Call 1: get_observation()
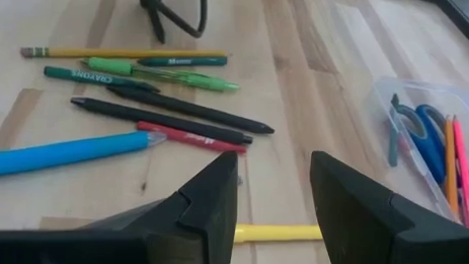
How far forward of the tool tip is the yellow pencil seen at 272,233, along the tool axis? About 8.2 cm
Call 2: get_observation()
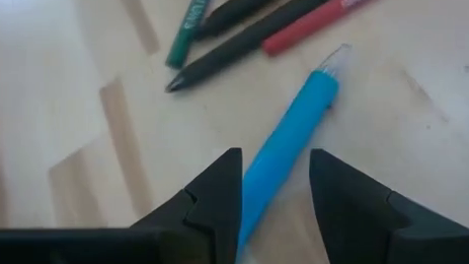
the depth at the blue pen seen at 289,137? About 12.9 cm
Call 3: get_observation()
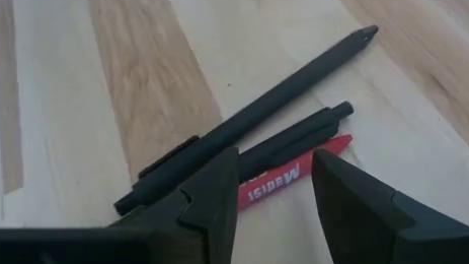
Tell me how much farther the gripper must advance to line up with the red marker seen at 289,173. About 1.8 cm
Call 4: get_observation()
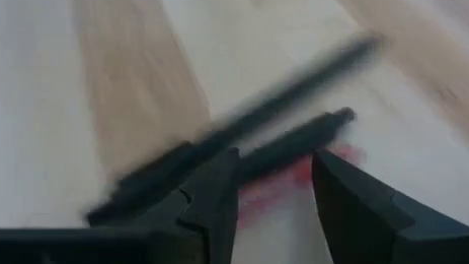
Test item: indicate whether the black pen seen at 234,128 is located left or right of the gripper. Left
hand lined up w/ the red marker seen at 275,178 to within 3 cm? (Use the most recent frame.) Yes
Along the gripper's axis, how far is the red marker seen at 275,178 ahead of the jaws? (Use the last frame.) About 0.9 cm
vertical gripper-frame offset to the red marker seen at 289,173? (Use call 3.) 1.6 cm down
